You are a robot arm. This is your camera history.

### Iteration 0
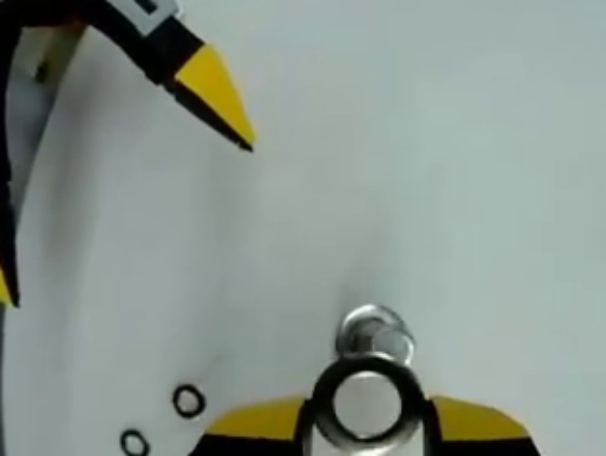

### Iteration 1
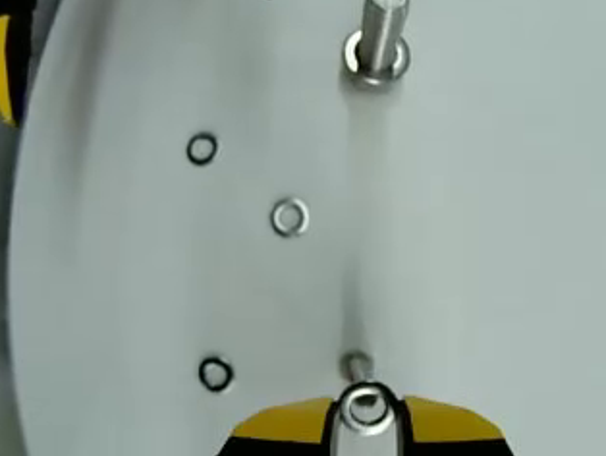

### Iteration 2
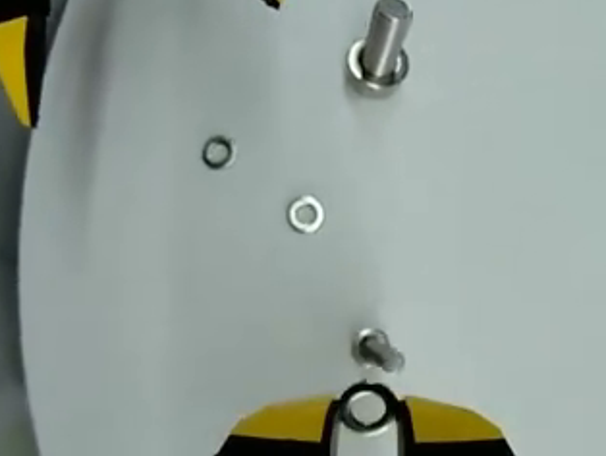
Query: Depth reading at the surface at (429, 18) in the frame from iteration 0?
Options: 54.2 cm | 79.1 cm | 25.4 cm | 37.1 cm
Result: 25.4 cm
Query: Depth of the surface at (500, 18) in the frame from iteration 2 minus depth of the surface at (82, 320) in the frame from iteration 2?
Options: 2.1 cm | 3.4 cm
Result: 3.4 cm
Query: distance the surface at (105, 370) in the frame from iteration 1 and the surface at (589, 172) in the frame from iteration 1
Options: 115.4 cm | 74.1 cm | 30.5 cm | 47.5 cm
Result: 30.5 cm
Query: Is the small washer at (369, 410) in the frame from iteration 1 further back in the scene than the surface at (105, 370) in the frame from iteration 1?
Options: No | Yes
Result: No
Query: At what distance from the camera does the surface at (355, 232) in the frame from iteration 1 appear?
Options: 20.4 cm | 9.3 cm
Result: 20.4 cm
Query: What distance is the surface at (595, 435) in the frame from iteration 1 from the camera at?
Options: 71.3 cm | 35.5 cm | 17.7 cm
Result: 17.7 cm
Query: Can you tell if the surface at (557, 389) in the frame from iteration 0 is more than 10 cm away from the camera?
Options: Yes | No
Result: Yes
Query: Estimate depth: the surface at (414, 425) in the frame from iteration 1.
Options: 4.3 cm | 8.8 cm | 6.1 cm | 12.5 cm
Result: 8.8 cm
